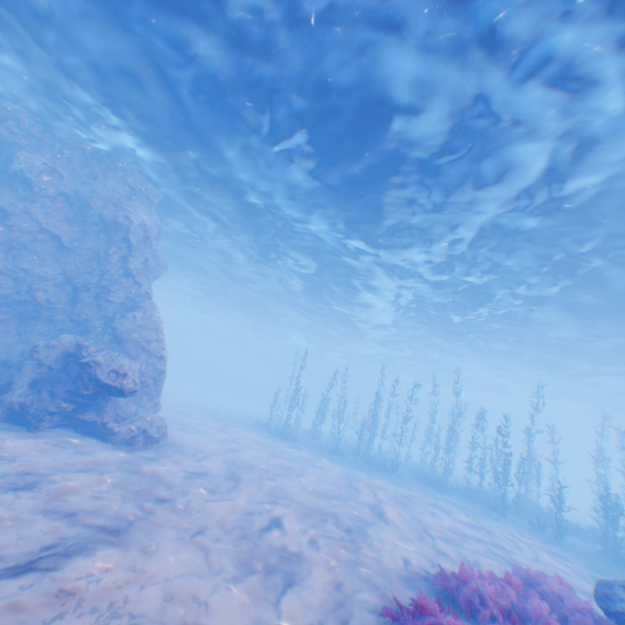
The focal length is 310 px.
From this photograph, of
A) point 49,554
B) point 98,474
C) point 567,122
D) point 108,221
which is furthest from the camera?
point 108,221

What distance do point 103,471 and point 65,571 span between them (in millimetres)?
4521

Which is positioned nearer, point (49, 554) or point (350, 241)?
point (49, 554)

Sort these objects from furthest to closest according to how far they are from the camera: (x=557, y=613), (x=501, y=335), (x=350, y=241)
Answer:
(x=501, y=335) → (x=350, y=241) → (x=557, y=613)

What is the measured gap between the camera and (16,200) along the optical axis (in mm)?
13703

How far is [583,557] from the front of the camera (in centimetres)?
1366

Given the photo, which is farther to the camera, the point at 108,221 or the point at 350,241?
the point at 350,241

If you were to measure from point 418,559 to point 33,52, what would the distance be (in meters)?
21.5

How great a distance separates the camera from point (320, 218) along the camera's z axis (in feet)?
56.3

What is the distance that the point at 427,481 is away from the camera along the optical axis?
2136 centimetres

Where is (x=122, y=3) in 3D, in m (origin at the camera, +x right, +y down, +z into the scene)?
(-5.63, -9.16, 9.26)

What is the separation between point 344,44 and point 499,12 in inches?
149

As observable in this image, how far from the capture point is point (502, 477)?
18.0 metres

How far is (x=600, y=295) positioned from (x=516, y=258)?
5.76 meters

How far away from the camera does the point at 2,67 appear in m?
12.9

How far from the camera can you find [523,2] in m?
6.98

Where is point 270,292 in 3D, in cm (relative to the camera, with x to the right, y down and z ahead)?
(-431, -208, 3244)

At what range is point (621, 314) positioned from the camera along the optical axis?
1841 centimetres

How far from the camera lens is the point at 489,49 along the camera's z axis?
7957mm

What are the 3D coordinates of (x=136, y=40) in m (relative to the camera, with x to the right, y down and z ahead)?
(-5.78, -8.91, 10.24)

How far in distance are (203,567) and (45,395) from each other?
864 cm

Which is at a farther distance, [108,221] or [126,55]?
[108,221]

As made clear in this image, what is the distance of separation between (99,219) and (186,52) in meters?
9.05
